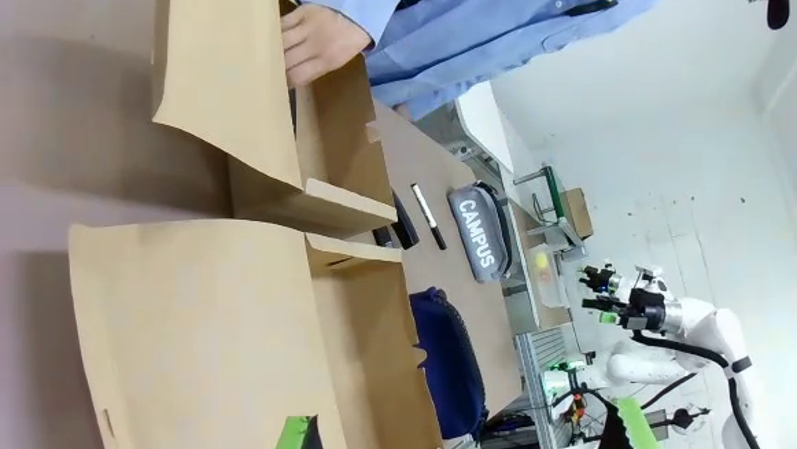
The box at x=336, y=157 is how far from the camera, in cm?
59.3 cm
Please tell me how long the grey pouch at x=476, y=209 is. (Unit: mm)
215 mm
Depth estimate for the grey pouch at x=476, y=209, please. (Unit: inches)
41.7 in
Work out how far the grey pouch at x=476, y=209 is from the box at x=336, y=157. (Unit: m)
0.510 m
